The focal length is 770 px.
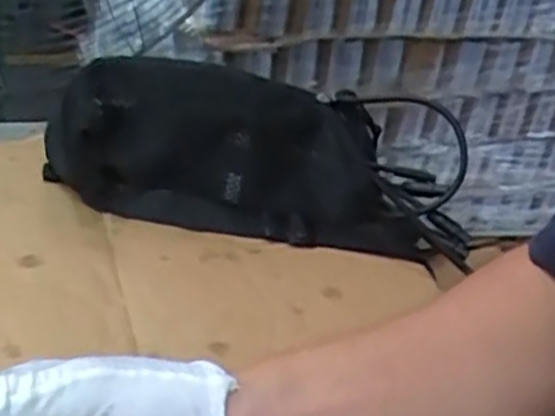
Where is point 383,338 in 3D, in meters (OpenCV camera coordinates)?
(0.049, 0.060, 0.360)

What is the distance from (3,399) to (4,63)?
93.1 centimetres

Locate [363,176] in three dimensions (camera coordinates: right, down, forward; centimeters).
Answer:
(5.9, -2.2, 53.5)

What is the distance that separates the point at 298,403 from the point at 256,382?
1.9 cm

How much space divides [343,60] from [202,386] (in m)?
1.434

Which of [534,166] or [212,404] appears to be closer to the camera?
[212,404]

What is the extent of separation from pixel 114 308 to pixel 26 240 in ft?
0.283

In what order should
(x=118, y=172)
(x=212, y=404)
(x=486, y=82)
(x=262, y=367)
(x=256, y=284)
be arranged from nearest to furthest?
(x=212, y=404) → (x=262, y=367) → (x=256, y=284) → (x=118, y=172) → (x=486, y=82)

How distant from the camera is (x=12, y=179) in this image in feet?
1.858

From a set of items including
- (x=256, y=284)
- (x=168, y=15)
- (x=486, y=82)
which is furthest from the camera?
(x=486, y=82)

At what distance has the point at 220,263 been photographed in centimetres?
49.2

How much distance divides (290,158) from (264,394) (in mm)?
274

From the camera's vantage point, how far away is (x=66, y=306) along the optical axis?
436 mm

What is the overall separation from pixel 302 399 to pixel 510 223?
189.0 centimetres

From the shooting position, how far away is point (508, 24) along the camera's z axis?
1.783 metres

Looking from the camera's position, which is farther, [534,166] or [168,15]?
[534,166]

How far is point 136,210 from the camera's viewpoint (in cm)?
53.2

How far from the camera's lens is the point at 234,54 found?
158.4 centimetres

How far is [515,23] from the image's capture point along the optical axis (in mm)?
1788

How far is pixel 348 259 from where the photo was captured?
20.43 inches

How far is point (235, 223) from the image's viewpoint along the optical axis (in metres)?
0.555

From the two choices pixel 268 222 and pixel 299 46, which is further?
pixel 299 46

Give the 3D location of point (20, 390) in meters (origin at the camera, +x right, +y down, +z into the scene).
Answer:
(-0.086, 0.061, 0.256)
